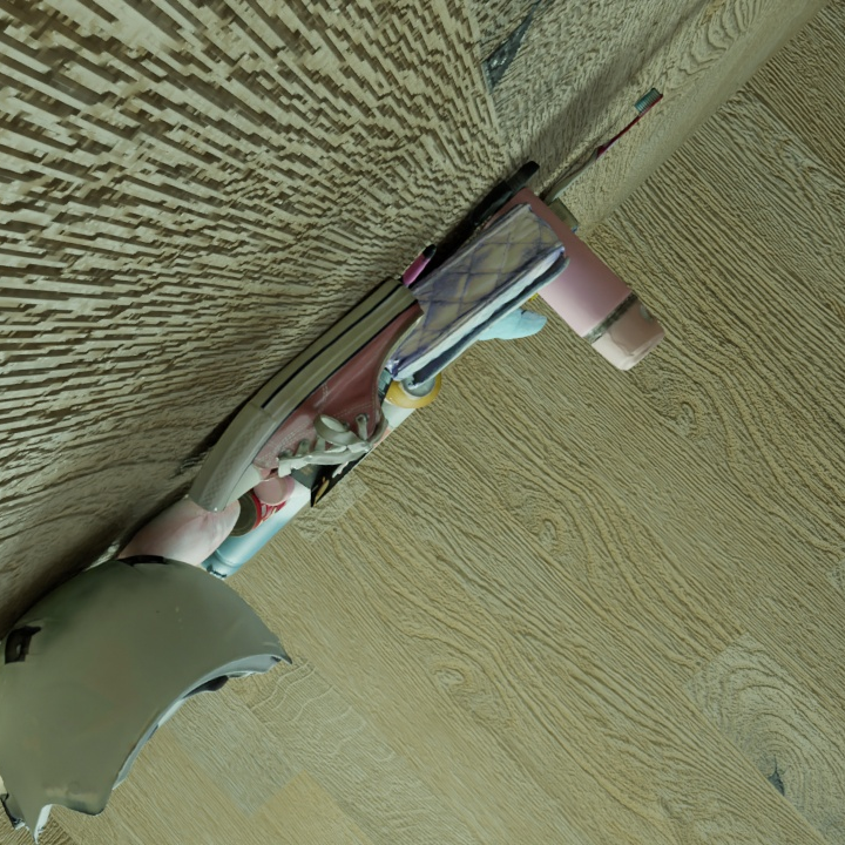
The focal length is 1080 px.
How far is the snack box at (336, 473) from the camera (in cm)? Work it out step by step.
Edges: (295, 478), (392, 381)
Physical span parallel to the image plane ≈ 14.2 cm
Span in pixels = sqrt((392 - 295)^2 + (478 - 381)^2) = 137 px
Depth = focal length * physical span / span in pixels = 1080 * 14.2 / 137 = 111.9 cm
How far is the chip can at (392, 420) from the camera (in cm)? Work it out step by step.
Edges: (312, 504), (424, 397)
Physical span parallel to the image plane ≈ 20.9 cm
Span in pixels = sqrt((424 - 312)^2 + (504 - 397)^2) = 155 px
Depth = focal length * physical span / span in pixels = 1080 * 20.9 / 155 = 145.6 cm
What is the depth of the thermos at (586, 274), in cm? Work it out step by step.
Edges: (500, 207), (647, 354)
Physical span parallel to the image plane ≈ 20.4 cm
Span in pixels = sqrt((647 - 500)^2 + (354 - 207)^2) = 208 px
Depth = focal length * physical span / span in pixels = 1080 * 20.4 / 208 = 105.9 cm
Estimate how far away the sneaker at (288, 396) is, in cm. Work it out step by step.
Edges: (399, 279), (192, 500)
Physical span parallel to the image plane ≈ 23.6 cm
Span in pixels = sqrt((399 - 192)^2 + (500 - 279)^2) = 303 px
Depth = focal length * physical span / span in pixels = 1080 * 23.6 / 303 = 84.1 cm
